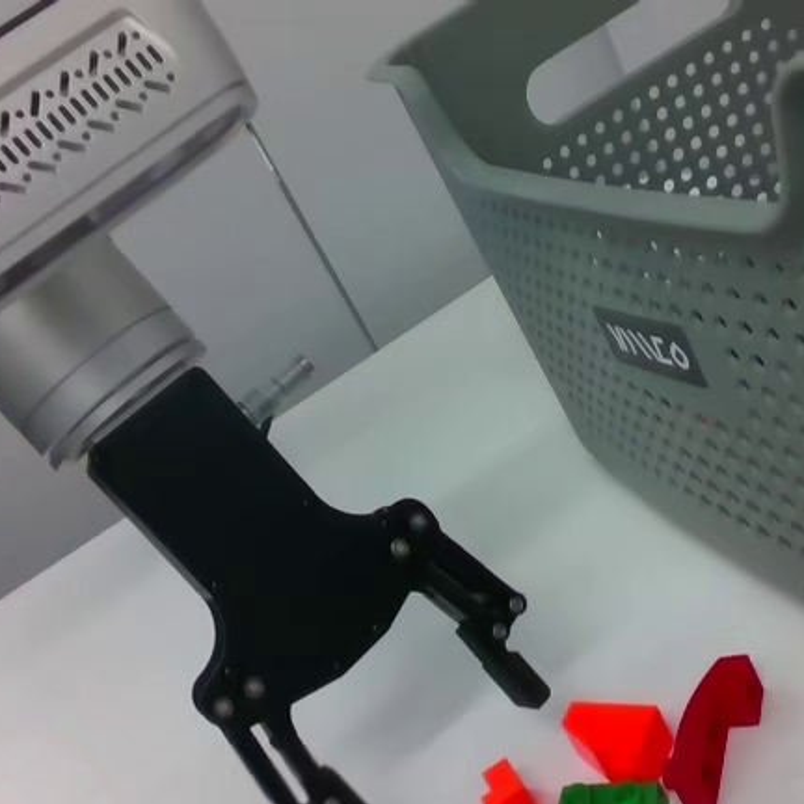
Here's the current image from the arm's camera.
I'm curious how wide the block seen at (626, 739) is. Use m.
0.030 m
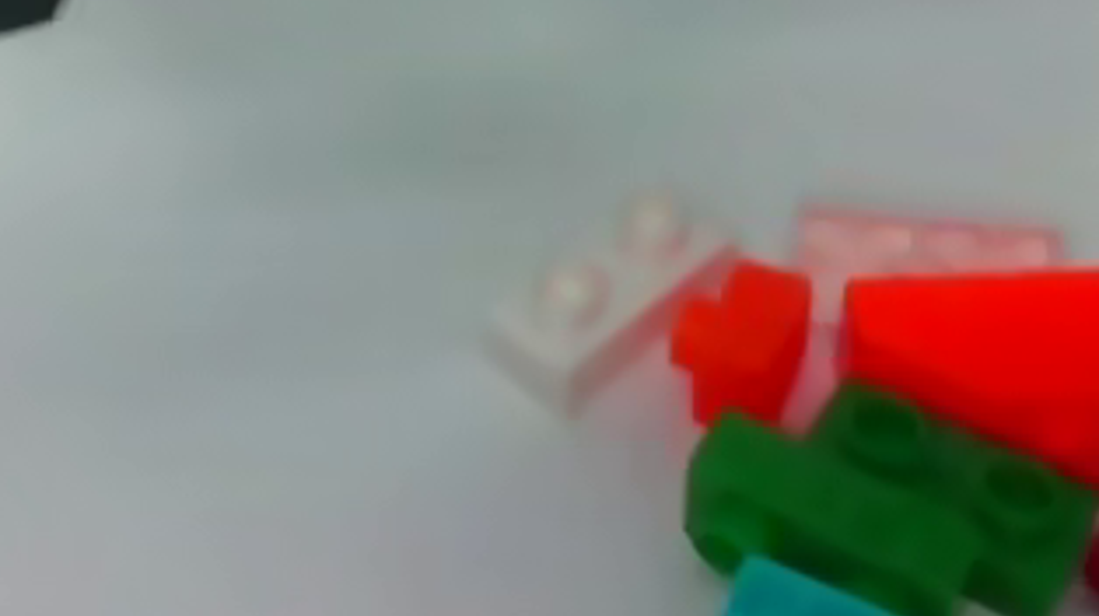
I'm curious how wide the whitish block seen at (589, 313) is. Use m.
0.014 m
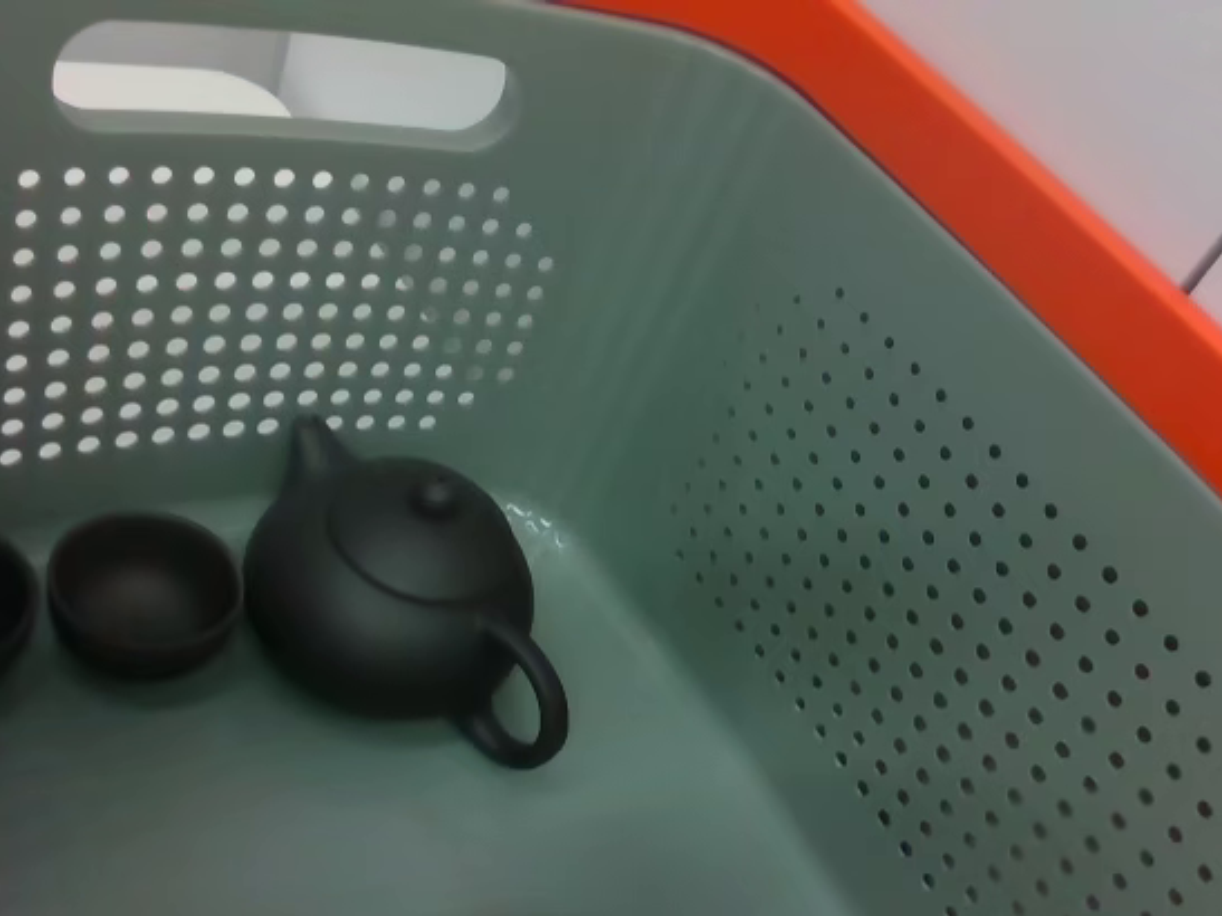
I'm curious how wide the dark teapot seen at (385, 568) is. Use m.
0.082 m
